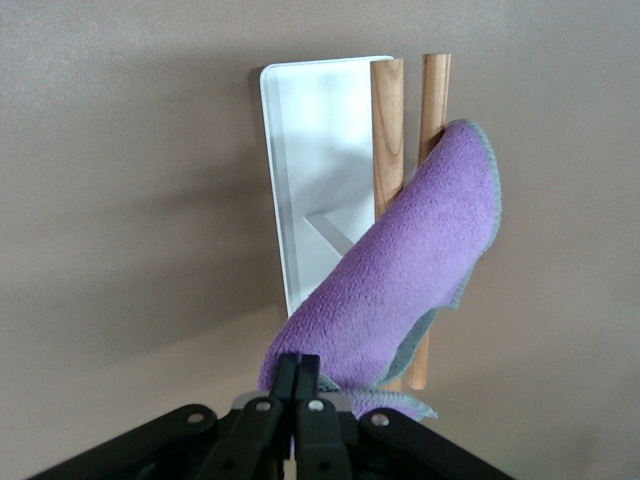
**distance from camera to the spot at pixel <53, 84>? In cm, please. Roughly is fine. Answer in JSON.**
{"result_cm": 24}

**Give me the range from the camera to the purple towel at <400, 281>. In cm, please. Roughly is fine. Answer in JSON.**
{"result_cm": 17}

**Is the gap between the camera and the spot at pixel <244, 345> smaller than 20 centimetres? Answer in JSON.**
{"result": false}

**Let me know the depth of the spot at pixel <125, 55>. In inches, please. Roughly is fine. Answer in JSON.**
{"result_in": 10}

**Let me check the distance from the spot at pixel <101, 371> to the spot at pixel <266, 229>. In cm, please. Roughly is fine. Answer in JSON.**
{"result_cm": 18}

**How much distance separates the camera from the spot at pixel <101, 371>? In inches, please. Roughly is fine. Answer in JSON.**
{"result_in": 13}

